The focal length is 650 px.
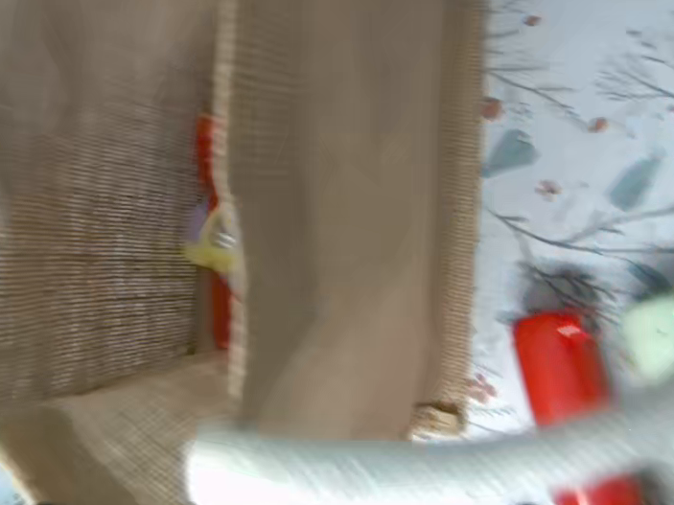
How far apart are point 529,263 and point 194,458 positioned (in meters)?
0.248

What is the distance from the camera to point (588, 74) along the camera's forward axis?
0.326m

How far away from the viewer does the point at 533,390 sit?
30.9 cm

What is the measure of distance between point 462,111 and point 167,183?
164 millimetres

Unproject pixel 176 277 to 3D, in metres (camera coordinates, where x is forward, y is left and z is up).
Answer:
(0.365, 0.092, -0.012)

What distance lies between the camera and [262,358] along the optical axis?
143 mm

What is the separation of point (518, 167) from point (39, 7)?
0.793ft

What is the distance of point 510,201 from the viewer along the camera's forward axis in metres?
0.344

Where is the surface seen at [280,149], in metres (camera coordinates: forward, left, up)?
(0.150, 0.014, 0.023)

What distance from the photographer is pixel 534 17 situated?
1.106ft

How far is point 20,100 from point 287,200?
16.4 cm

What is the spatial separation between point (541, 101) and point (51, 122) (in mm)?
241

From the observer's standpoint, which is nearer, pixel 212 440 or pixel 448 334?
pixel 212 440

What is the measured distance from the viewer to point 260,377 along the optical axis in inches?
5.65

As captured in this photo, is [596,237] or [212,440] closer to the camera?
[212,440]

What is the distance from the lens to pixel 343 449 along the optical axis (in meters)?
0.129

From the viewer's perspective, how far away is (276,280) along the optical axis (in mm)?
147

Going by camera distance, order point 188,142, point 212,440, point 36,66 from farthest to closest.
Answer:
1. point 188,142
2. point 36,66
3. point 212,440

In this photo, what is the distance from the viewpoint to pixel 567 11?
330 mm

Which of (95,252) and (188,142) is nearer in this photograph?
(95,252)

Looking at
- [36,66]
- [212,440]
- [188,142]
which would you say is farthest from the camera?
[188,142]

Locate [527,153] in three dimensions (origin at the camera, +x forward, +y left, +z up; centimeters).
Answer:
(33.9, -9.8, 4.9)

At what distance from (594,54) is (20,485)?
0.992ft
